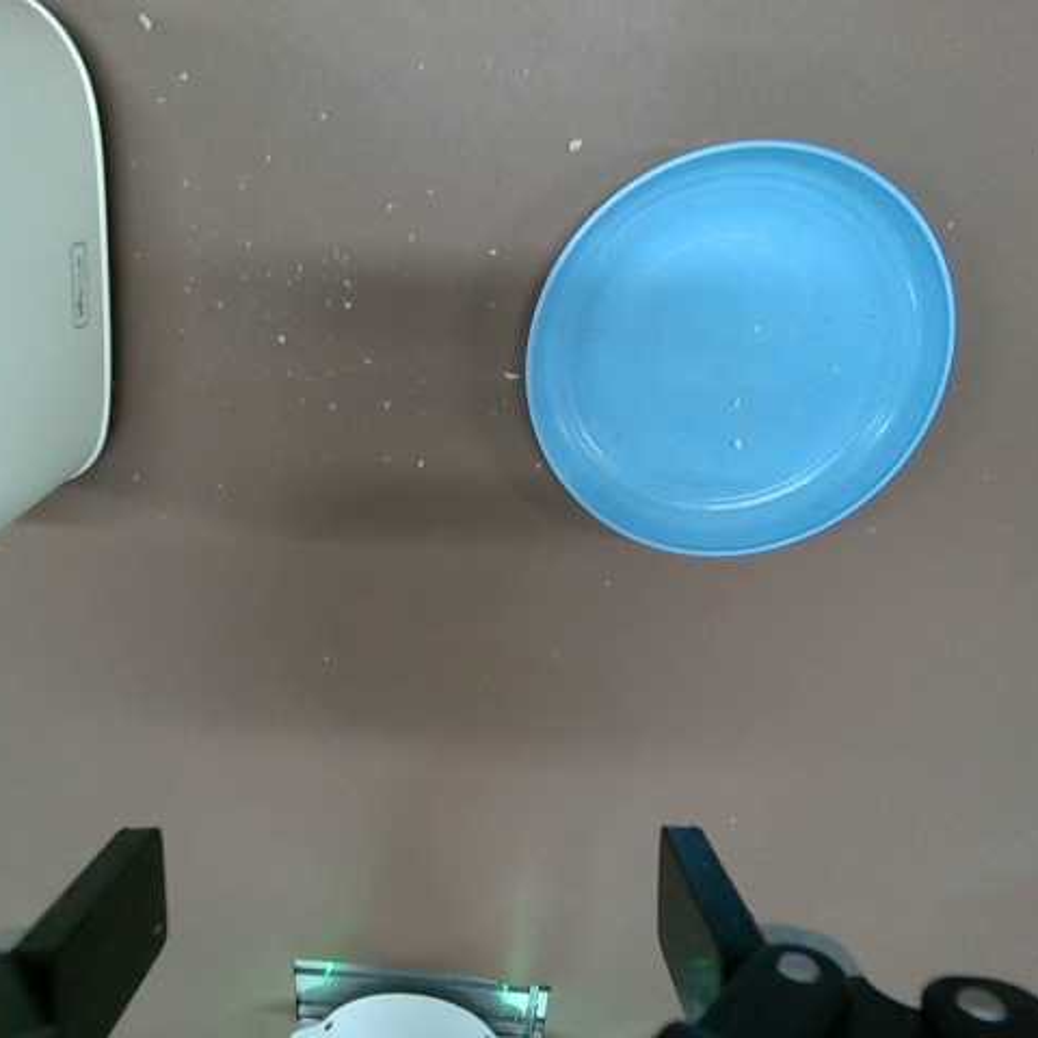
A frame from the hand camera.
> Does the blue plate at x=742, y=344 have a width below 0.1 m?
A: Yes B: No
B
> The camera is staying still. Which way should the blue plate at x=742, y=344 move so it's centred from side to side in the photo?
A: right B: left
B
